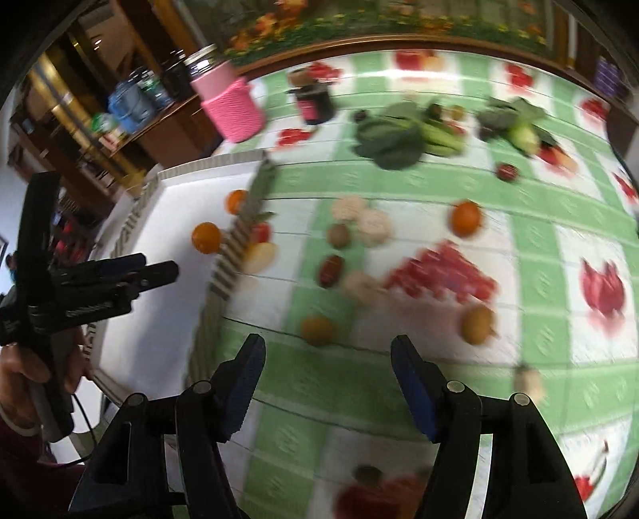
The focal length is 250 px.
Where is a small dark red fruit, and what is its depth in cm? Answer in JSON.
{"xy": [507, 171], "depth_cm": 18.7}
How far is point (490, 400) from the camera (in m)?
0.066
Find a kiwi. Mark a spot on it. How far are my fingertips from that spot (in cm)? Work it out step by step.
Where the fingertips would meet: at (328, 342), depth ~ 12.9 cm
Kiwi: at (338, 235), depth ~ 20.2 cm
Ahead = object depth - fingertip depth = 20.2 - 12.9 = 7.3 cm
Right of the fingertips ~ 0.9 cm
Down from the fingertips ~ -6.9 cm
Straight-line distance = sqrt(ahead**2 + right**2 + down**2) = sqrt(7.3**2 + 0.9**2 + (-6.9)**2) = 10.1 cm
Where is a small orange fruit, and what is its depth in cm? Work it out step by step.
Pixel: (317, 329)
Edges: (319, 314), (319, 346)
Span in the image = 346 - 314 = 32 px
True span ~ 2.3 cm
Depth = focal length * true span / span in the image = 250 * 2.3 / 32 = 18.0 cm
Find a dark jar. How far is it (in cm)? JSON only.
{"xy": [315, 102], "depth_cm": 28.6}
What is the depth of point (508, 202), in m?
0.188
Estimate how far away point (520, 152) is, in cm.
21.1
